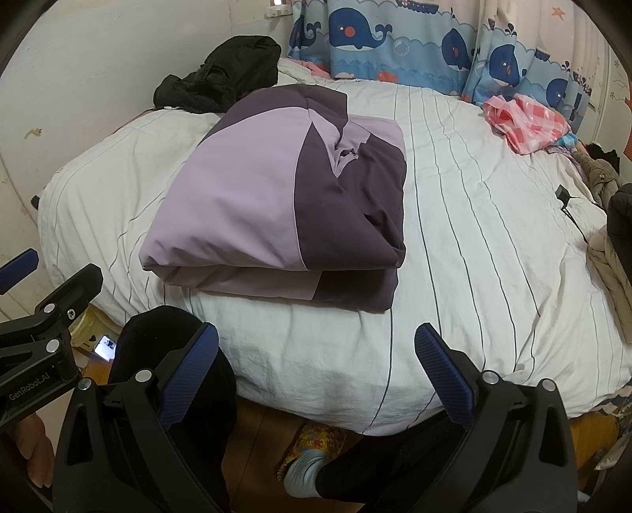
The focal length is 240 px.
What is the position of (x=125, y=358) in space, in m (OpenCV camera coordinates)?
(-0.189, 0.101, 0.171)

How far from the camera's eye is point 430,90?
75.6 cm

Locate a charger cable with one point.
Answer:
(562,193)

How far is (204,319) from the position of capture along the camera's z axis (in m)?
0.256

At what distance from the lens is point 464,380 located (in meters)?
0.064

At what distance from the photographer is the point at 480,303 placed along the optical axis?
0.243m

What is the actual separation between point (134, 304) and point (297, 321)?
0.843 ft

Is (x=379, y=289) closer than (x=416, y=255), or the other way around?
(x=379, y=289)

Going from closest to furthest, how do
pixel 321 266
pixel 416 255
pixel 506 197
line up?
pixel 321 266 → pixel 416 255 → pixel 506 197

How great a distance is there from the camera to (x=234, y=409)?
0.239 m

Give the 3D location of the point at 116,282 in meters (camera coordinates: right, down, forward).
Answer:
(-0.312, 0.040, 0.287)

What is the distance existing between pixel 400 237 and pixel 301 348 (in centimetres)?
14.2

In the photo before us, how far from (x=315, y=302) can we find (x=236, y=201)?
13.1 centimetres

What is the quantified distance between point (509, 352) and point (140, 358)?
15.43 inches

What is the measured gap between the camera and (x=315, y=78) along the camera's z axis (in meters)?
0.893

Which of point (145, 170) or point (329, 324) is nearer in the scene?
point (329, 324)

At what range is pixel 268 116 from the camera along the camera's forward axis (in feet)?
0.830

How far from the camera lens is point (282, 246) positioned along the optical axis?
18.8 centimetres
